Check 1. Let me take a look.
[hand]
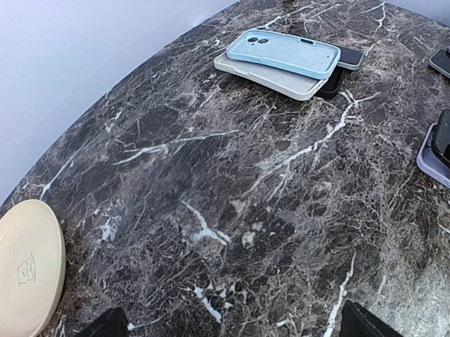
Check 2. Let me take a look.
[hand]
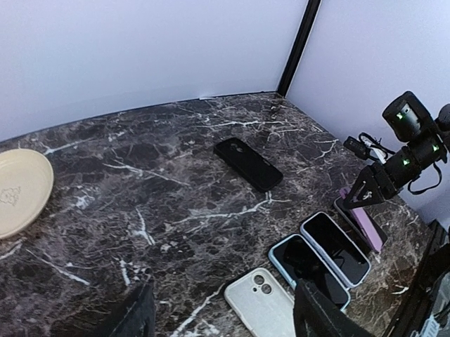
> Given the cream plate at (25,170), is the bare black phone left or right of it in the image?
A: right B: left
A: right
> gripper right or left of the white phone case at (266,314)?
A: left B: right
A: left
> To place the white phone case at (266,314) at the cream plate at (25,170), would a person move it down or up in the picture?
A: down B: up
B: up
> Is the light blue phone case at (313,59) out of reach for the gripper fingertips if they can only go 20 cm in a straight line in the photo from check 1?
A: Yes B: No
A: Yes
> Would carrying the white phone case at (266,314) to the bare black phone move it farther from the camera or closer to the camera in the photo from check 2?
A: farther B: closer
A: farther
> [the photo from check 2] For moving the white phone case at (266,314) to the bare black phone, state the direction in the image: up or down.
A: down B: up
B: up
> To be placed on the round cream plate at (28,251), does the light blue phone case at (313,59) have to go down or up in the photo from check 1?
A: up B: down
B: down
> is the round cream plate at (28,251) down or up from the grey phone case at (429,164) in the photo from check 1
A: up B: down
B: down
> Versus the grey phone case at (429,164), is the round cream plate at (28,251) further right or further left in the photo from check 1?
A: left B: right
A: left
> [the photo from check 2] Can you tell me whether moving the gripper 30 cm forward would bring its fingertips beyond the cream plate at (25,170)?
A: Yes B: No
A: Yes
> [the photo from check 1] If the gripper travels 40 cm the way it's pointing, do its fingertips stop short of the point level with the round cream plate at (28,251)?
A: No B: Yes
A: No
